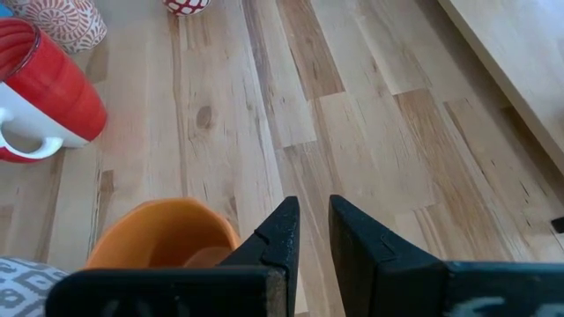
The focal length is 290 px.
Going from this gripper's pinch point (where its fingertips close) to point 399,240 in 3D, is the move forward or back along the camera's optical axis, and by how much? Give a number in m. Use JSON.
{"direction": "back", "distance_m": 0.039}

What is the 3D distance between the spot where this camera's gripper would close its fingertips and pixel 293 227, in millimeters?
32

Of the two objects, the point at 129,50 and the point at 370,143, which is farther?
the point at 129,50

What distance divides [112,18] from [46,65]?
213 mm

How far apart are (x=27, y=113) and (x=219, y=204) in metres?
0.17

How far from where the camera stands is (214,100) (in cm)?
31.6

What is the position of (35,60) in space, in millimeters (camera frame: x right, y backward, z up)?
(-198, -223, 78)

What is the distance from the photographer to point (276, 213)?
0.288ft

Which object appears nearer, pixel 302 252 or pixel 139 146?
pixel 302 252

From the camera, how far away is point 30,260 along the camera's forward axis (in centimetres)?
25.7

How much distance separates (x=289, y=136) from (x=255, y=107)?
52 millimetres

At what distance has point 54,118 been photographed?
0.836ft

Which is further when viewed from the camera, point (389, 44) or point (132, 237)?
point (389, 44)

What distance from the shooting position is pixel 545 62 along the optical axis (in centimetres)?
24.1

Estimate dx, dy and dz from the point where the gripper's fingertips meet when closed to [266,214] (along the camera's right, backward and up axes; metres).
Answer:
(-0.029, -0.146, -0.031)

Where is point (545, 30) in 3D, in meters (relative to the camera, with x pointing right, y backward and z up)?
(0.232, -0.256, 0.115)

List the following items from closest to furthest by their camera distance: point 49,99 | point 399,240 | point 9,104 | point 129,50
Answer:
point 399,240, point 9,104, point 49,99, point 129,50

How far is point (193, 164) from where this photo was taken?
0.28 meters

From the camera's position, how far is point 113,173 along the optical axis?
11.34 inches

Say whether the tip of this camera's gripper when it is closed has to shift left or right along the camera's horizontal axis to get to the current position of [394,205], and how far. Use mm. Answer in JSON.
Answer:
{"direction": "right", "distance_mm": 82}

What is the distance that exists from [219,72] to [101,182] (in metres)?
0.17

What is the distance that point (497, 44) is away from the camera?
255 millimetres

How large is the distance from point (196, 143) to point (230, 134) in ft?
0.12

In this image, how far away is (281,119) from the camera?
0.30 metres

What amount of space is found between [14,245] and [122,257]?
18.0 centimetres

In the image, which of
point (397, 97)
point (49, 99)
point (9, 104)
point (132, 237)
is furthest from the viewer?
point (397, 97)

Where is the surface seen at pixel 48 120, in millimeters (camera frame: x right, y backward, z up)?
(-213, -251, 34)
